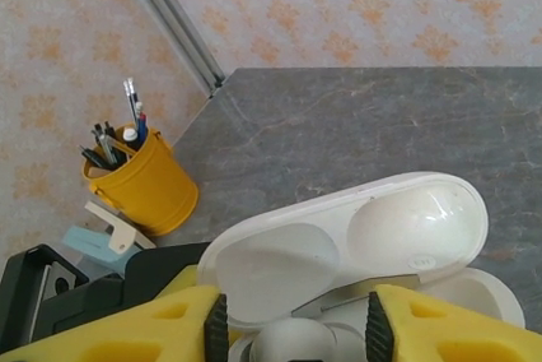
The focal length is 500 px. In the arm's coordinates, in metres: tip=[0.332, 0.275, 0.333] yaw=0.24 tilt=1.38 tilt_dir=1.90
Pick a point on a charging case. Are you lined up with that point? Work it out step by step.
Charging case: at (417, 224)
Going straight down, the gripper lands at: (315, 328)
Gap right in the picture ≈ 0.025 m
Gap up in the picture ≈ 0.014 m
Picture right, in the arm's axes = (cos(yaw), sin(yaw)) = (cos(0.24), sin(0.24)) = (0.971, 0.238)
Picture up, in the arm's axes = (-sin(yaw), cos(yaw)) = (-0.238, 0.971)
Move = gap right × picture right + gap up × picture up = 0.025 × (0.971, 0.238) + 0.014 × (-0.238, 0.971) = (0.021, 0.020) m
Goal = tip + move = (0.332, 0.275) + (0.021, 0.020) = (0.353, 0.295) m
Distance to move = √(0.021² + 0.020²) = 0.029 m
Lined up (within 0.02 m)? 0.029 ≥ 0.02, so no
